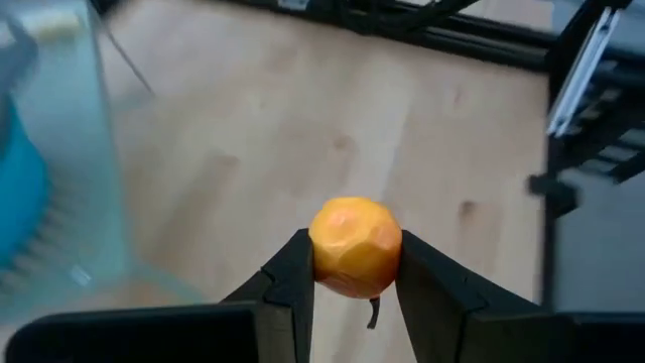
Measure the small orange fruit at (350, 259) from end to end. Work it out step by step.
Real size ≈ 2.9 cm
Edges: (339, 292), (370, 201)
Apparent size = √((370 - 339)² + (292 - 201)²) = 96 px
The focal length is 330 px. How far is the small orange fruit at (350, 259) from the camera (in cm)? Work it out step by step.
Distance from the camera = focal length · real size / apparent size = 330 · 2.9 / 96 = 10.0 cm
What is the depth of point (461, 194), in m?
0.402
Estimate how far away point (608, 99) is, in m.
0.478
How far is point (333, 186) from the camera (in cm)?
40.5
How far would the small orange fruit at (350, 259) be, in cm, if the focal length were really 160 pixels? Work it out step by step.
Distance from the camera = focal length · real size / apparent size = 160 · 2.9 / 96 = 4.8 cm
